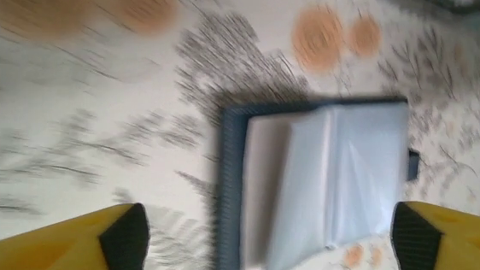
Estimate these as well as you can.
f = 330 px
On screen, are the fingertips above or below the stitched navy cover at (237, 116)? below
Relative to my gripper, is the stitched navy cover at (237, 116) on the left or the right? left
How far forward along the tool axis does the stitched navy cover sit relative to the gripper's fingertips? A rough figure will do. 0.08 m
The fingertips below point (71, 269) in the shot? no
